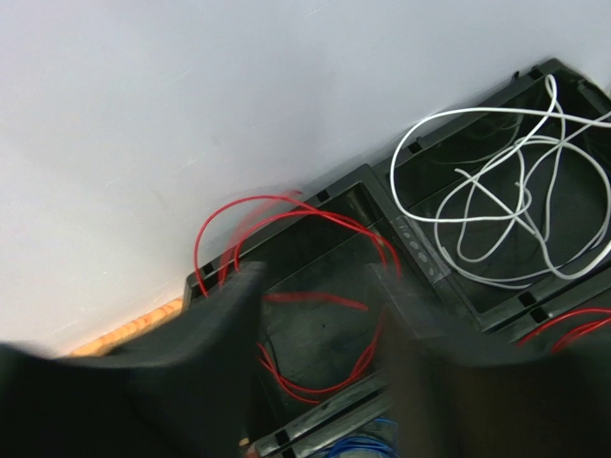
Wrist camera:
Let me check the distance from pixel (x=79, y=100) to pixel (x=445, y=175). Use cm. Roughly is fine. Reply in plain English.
Taking depth into account, pixel (x=79, y=100) and pixel (x=445, y=175) are 24 cm apart.
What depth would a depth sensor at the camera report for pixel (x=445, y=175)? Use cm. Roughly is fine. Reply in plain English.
Pixel (x=445, y=175) has a depth from the camera of 30 cm.
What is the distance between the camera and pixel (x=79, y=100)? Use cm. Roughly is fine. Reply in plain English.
The distance between the lens and pixel (x=79, y=100) is 16 cm.
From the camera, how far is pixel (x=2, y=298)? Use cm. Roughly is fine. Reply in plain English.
In camera coordinates, pixel (x=2, y=298) has a depth of 26 cm.
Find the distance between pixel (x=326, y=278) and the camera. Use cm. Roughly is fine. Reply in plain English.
Judging by eye, pixel (x=326, y=278) is 33 cm from the camera.
